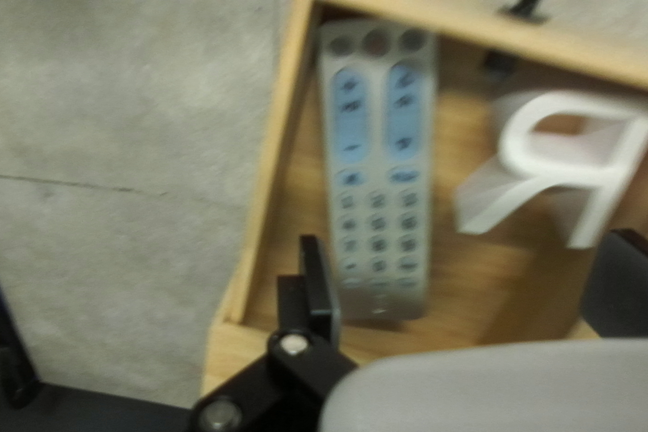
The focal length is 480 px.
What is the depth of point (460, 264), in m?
0.275
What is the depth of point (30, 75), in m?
0.362
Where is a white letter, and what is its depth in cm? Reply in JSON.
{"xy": [620, 174], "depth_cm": 18.9}
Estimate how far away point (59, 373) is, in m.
0.621
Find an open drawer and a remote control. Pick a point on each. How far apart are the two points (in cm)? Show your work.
Open drawer: at (269, 178), depth ≈ 19.9 cm
Remote control: at (378, 178), depth ≈ 23.0 cm
Difference in the image plane ≈ 5.2 cm
Depth difference = 23.0 - 19.9 = 3.1 cm
Distance = √(difference in the image plane² + depth difference²) = √(5.2² + 3.1²) = 6.1 cm
